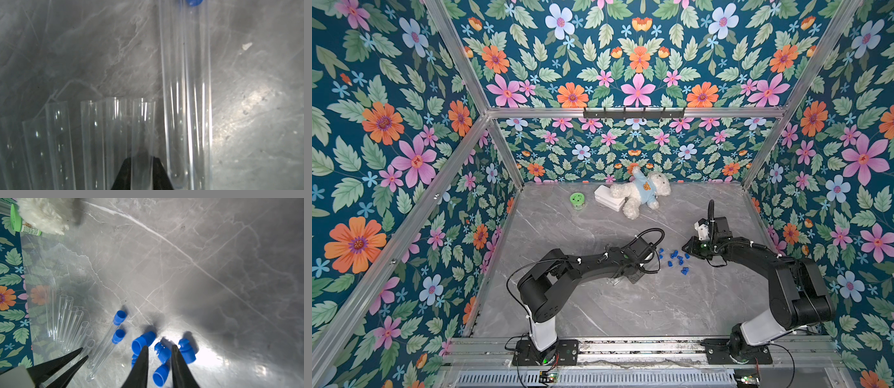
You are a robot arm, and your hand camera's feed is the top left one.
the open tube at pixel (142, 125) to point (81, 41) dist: 3 inches
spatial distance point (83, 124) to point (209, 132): 4 inches
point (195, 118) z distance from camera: 4 inches
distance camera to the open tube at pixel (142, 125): 4 inches
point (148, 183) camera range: 4 inches
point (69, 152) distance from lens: 4 inches
